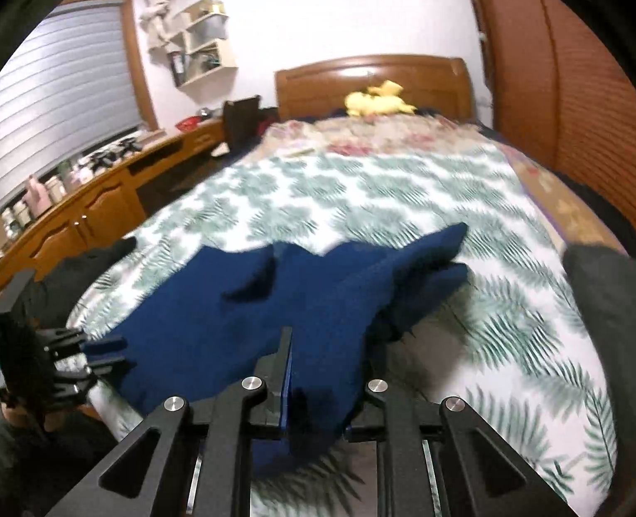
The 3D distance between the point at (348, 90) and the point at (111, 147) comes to 67.5in.
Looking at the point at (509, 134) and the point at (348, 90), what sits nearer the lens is the point at (509, 134).
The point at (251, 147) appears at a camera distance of 54.8in.
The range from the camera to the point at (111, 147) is 47.0in.
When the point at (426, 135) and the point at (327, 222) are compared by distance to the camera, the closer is the point at (327, 222).
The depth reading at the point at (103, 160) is 39.7in.
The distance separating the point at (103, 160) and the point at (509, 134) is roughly 90.7in.
